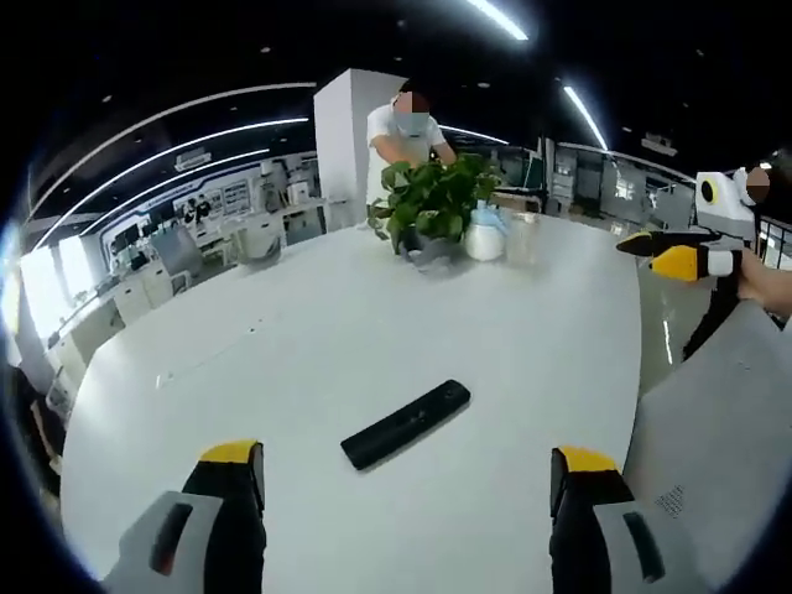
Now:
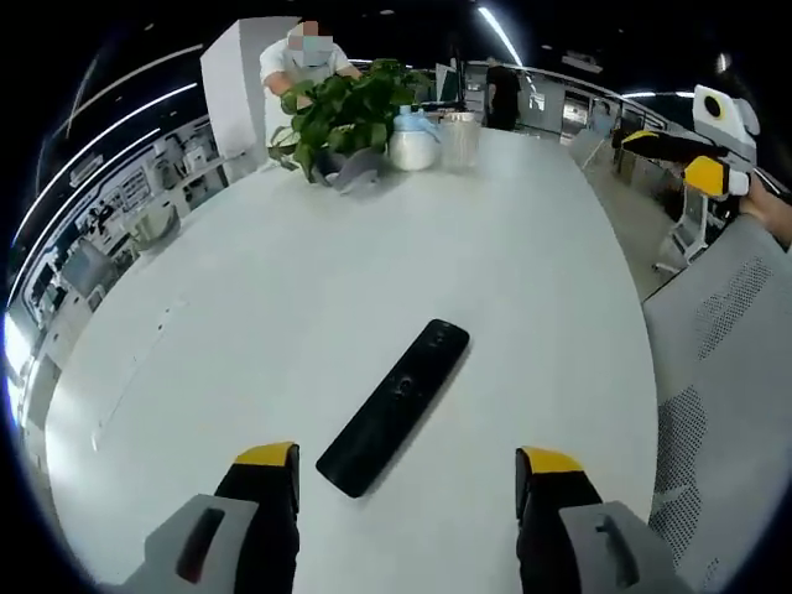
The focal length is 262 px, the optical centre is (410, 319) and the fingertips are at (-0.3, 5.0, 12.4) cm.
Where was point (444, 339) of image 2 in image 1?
[453, 393]
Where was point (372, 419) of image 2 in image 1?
[394, 426]
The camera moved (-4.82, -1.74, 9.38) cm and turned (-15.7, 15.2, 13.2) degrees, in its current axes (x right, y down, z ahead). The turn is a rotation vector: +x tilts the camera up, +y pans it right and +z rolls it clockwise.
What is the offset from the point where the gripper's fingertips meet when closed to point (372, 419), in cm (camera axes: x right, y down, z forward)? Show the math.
In image 1: (394, 426)
Lens distortion: too large to triangulate
Depth by eye ≈ 16.9 cm
Right of the camera ≈ -2.6 cm
Down from the camera ≈ 6.8 cm
Offset = (right, down, depth) - fingertips = (-2.6, 6.8, 16.9) - (-0.3, 5.0, 12.4) = (-2.3, 1.8, 4.5) cm
Would closing now pinch that exact spot? no
